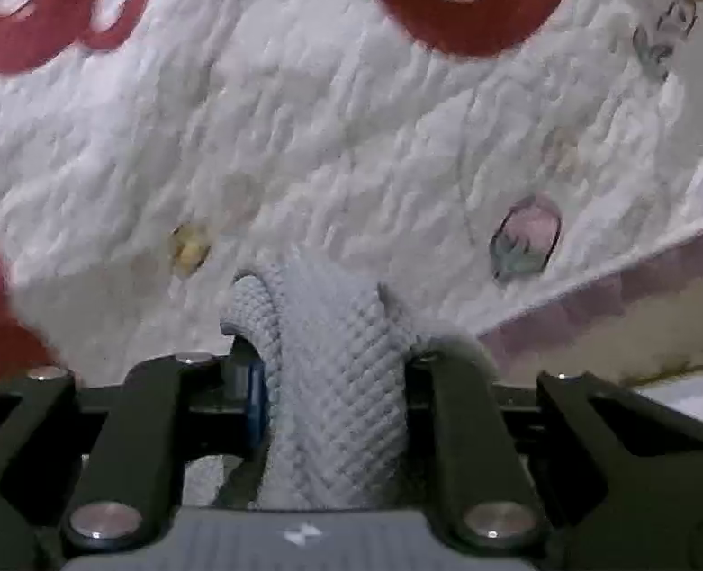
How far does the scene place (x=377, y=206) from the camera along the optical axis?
0.542 metres

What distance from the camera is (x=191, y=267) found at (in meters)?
0.566

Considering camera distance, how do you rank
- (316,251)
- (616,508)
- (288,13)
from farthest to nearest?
(316,251) > (288,13) > (616,508)

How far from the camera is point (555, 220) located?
0.558m

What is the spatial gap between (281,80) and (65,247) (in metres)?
0.237

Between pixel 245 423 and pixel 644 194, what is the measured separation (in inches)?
20.78

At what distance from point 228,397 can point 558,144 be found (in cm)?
48.4

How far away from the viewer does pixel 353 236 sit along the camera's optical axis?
55.4 cm

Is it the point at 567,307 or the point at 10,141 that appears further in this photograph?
the point at 567,307

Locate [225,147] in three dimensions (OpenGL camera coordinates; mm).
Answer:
(-99, 108, -514)

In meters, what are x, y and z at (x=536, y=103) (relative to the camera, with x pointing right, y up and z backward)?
(0.149, 0.141, -0.509)

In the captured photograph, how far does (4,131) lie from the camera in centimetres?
49.9

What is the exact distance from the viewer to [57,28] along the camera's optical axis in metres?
0.471

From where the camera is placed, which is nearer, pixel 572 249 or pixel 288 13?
pixel 288 13

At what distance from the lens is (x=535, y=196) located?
0.549m

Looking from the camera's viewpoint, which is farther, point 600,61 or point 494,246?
point 494,246

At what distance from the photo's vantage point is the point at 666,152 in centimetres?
52.7

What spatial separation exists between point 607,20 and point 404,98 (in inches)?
7.04

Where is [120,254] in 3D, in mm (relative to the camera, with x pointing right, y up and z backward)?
(-197, 23, -551)

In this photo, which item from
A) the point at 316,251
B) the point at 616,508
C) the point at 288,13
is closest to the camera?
the point at 616,508

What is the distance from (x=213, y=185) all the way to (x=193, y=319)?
5.19 inches

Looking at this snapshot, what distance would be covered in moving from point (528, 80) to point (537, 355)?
10.49 inches

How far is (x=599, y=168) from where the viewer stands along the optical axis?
537 mm
